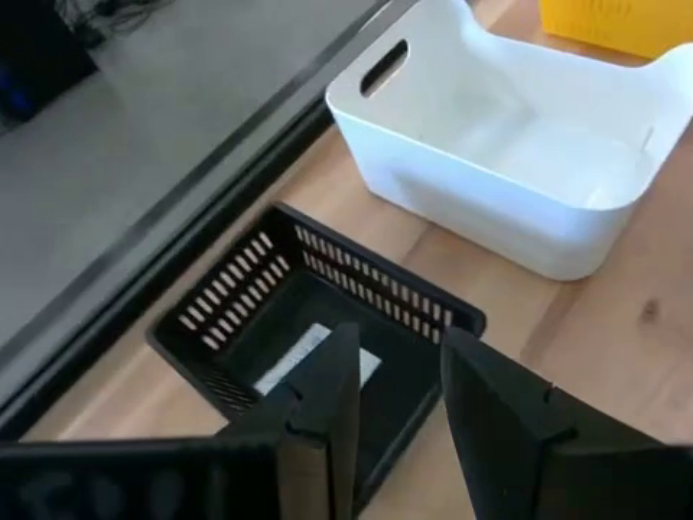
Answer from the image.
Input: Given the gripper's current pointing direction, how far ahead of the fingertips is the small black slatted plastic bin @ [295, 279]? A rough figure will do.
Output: ~20 cm.
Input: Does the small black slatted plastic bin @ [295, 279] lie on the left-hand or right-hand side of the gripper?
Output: Left.
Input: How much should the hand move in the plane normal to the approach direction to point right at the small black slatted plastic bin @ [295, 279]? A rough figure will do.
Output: 6 cm to the left, then 6 cm down.
